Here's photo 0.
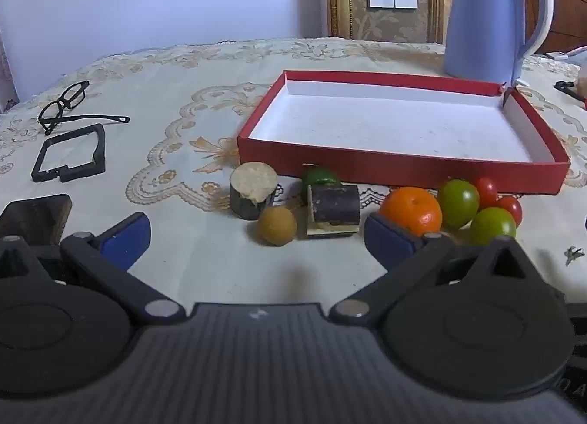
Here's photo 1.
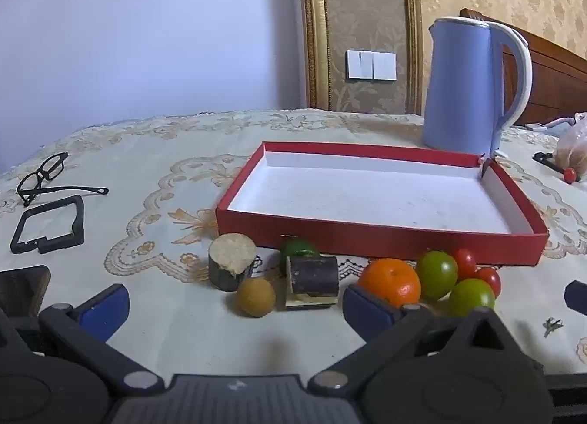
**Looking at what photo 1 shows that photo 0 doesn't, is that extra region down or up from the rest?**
up

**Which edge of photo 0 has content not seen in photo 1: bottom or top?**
bottom

